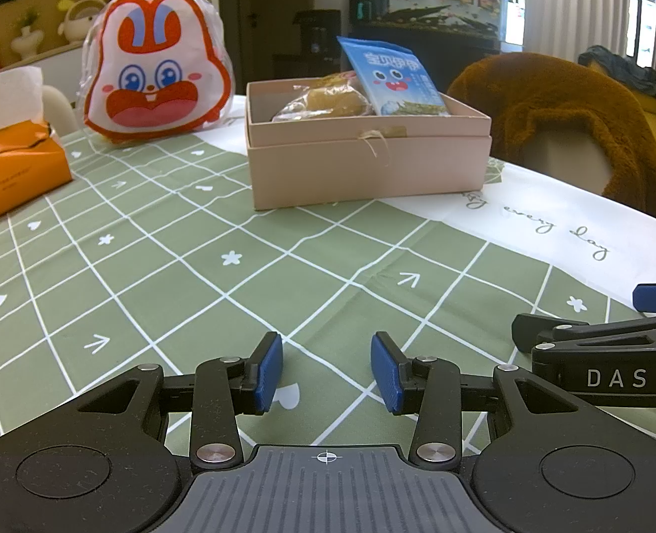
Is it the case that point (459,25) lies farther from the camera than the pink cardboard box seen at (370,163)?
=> Yes.
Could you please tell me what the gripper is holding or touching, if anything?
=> Nothing, it's empty.
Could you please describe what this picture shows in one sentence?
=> A robotic gripper faces a table with a green and white checked cloth, on which there are a pinkish box of packaged items, a bag with a cartoon rabbit face and an orange tissue pack.
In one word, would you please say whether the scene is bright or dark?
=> Bright
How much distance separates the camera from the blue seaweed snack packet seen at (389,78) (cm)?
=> 30.4 cm.
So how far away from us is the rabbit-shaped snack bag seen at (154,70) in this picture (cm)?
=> 38.4 cm.
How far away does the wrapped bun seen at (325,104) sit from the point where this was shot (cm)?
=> 29.6 cm.
